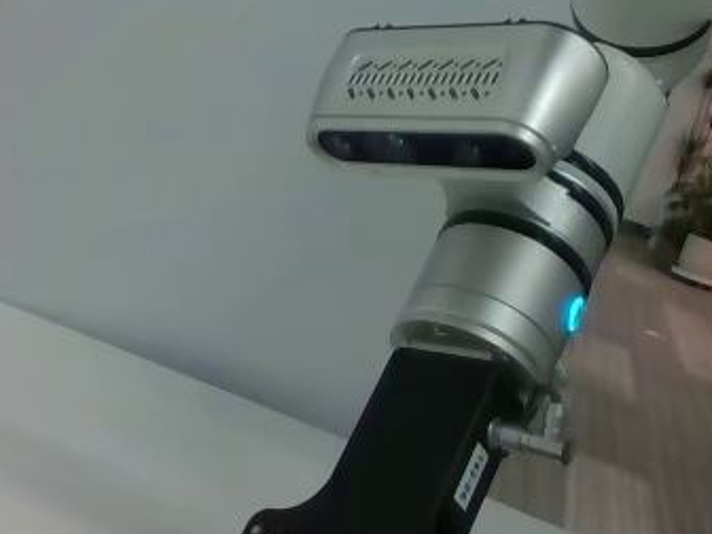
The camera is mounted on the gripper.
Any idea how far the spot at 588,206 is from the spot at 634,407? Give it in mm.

About 3459 mm apart.

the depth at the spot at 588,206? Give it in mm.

I'd say 424 mm.

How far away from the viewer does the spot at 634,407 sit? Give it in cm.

It's roughly 378.1 cm from the lens.

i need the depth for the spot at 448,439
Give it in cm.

Its depth is about 38.6 cm.

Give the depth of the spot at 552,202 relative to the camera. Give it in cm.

Roughly 41.8 cm from the viewpoint.

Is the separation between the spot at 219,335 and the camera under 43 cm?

no

